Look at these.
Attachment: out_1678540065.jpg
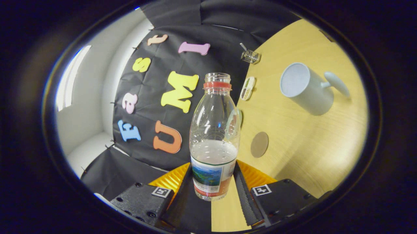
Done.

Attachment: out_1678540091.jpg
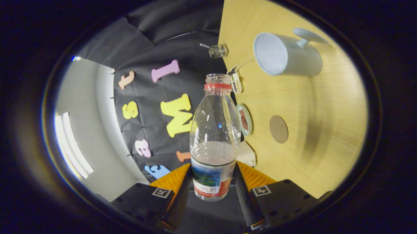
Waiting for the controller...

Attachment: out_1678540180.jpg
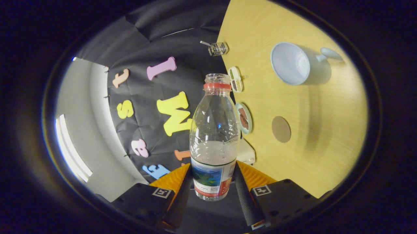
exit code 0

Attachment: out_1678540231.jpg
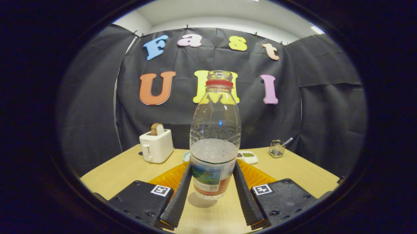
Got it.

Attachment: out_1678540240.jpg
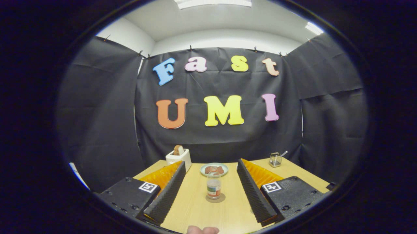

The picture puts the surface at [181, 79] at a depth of 98 centimeters.
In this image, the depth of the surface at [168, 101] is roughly 95 centimeters.
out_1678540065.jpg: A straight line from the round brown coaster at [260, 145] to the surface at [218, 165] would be 32 centimeters long.
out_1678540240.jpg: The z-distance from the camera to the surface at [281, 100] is 95 centimeters.
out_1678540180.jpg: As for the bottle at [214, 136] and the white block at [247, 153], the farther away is the white block.
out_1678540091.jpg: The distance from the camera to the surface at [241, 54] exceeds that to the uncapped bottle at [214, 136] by 29 centimeters.
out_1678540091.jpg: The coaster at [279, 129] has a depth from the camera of 33 centimeters.
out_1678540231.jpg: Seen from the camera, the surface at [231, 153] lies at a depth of 11 centimeters.
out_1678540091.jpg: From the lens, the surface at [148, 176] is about 112 centimeters away.
